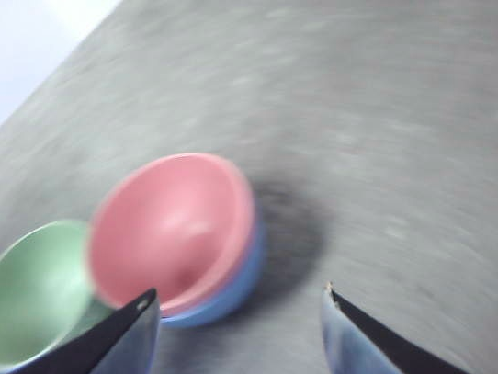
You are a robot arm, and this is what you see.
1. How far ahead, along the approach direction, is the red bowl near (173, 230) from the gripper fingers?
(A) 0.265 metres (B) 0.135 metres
A
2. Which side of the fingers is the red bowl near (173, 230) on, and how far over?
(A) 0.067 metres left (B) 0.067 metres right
A
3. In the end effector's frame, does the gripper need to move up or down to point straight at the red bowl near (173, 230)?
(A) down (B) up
A
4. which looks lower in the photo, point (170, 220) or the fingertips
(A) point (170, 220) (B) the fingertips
B
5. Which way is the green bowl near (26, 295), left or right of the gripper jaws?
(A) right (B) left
B
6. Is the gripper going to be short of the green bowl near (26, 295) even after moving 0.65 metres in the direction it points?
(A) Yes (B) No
B
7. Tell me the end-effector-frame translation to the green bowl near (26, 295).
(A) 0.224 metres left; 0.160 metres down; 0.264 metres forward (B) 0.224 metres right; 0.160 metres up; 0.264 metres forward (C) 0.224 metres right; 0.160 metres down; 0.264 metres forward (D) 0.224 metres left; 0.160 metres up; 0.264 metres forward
A
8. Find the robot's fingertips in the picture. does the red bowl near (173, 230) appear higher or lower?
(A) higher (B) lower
A
